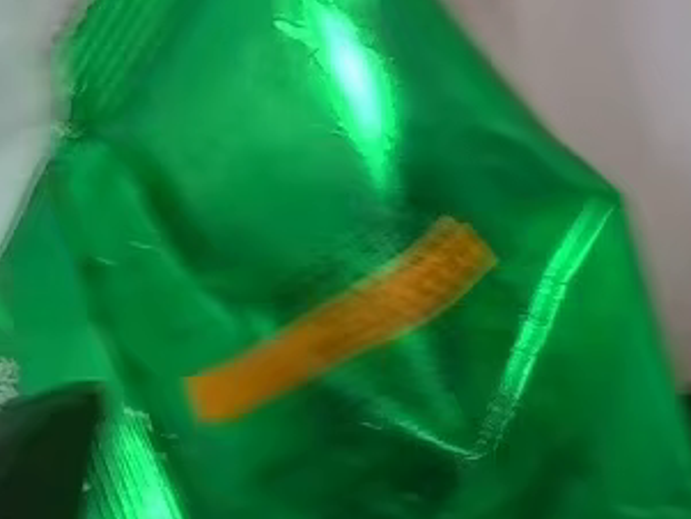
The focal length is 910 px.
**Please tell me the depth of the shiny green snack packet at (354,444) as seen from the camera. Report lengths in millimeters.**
approximately 100mm

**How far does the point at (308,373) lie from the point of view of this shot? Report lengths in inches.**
approximately 4.0in

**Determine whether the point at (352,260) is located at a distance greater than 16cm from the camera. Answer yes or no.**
no

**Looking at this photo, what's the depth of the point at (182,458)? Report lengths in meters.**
approximately 0.106m

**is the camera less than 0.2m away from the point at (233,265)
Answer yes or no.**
yes

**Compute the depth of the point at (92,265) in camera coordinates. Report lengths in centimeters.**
approximately 11.2cm

